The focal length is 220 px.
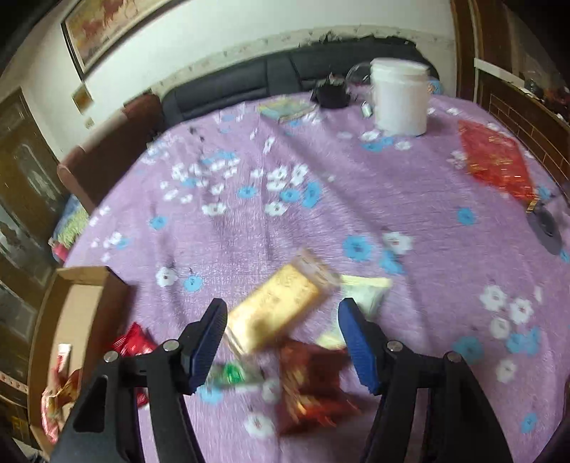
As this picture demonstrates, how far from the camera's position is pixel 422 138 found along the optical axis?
23.0 centimetres

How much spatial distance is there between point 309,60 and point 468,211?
126.7 cm

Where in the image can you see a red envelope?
[495,160]

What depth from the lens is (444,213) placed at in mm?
161

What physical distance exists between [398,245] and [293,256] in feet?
0.282

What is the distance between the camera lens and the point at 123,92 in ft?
3.860

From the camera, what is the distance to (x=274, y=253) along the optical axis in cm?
18.0

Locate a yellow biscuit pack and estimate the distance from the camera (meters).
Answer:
(281, 306), 0.143 meters

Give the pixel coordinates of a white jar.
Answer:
(398,95)

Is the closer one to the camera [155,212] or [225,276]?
[225,276]

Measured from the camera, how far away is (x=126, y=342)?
0.142m

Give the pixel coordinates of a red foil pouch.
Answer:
(310, 384)

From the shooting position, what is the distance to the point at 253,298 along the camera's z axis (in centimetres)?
15.1

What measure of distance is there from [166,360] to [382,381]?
0.247ft

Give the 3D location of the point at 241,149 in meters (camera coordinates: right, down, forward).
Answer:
(-0.063, -0.150, 0.315)

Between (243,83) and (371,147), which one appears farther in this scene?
(243,83)

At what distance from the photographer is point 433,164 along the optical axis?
0.198 meters

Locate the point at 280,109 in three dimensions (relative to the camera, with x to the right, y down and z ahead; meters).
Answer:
(-0.001, -0.265, 0.370)

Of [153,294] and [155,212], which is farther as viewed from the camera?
[155,212]

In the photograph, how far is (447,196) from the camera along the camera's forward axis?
169 mm

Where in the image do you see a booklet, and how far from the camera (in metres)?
(285,108), 0.372 metres

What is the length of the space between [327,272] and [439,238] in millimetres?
103
